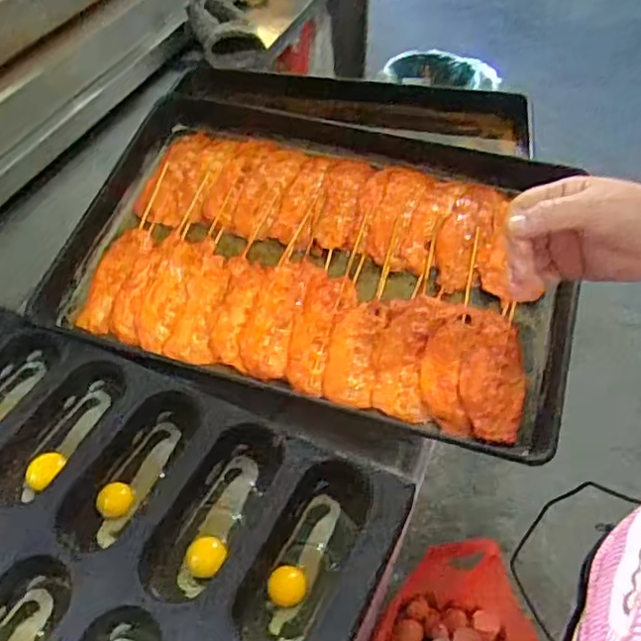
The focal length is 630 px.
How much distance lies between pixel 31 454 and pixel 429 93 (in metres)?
0.845

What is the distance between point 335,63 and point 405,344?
1.887 meters

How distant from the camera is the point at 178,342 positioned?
2.442 feet

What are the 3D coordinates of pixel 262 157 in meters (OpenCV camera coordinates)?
(-0.083, -0.232, 0.896)

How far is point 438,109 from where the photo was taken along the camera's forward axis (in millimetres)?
1100

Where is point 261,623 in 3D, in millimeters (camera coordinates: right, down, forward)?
(-51, 262, 535)

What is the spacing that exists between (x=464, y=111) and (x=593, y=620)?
2.926 feet

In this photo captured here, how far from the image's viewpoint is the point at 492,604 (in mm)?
1005

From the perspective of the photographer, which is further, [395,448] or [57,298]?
[57,298]

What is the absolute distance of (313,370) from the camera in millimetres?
720

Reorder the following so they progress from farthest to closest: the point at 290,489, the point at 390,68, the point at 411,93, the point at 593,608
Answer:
the point at 390,68
the point at 411,93
the point at 290,489
the point at 593,608

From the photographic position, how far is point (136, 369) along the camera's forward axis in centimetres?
69.3

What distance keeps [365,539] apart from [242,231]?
0.436m

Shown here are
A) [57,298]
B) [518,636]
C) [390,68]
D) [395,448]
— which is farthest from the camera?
[390,68]

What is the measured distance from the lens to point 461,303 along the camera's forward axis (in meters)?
0.759

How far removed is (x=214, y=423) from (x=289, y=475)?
9.8 centimetres

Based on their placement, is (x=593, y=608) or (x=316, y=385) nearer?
(x=593, y=608)

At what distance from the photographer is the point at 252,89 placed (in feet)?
3.586

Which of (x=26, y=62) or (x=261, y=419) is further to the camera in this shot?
(x=26, y=62)

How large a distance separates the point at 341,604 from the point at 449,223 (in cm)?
49.0

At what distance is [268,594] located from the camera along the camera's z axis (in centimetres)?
54.9

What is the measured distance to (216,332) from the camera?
750 mm

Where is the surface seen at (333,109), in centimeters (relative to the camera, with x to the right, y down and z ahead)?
(2.2, -36.8, 110.7)
